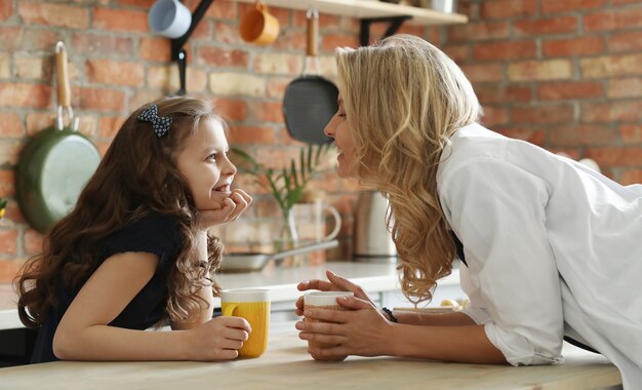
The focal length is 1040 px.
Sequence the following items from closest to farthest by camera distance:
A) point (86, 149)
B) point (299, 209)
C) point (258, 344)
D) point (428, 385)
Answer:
point (428, 385), point (258, 344), point (86, 149), point (299, 209)

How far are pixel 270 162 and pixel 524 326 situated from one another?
2.18 m

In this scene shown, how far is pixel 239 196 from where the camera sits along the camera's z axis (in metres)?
1.93

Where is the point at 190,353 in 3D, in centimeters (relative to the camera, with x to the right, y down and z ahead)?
(-19, 24, 155)

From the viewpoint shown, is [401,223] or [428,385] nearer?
[428,385]

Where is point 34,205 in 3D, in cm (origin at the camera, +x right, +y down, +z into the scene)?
(-79, 3, 288)

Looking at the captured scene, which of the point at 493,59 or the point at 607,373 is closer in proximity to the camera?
the point at 607,373

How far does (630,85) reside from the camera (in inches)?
146

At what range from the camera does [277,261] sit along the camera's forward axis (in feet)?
11.5

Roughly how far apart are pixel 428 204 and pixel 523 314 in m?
0.23

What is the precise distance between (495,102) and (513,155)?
2579 mm

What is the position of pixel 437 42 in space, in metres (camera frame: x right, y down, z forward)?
(0.47, -0.61, 4.18)

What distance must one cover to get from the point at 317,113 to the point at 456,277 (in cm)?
74

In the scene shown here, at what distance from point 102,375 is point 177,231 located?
1.26 feet

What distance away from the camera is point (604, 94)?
12.4ft

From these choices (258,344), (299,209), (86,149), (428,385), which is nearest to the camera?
(428,385)

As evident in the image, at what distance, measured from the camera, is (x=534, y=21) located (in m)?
3.94

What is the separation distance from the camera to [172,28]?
3.15 m

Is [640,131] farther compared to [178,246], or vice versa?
[640,131]

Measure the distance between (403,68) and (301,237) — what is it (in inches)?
80.5

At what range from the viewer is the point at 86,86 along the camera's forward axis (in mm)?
3074

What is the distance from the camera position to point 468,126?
163cm

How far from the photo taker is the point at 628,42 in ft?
12.2
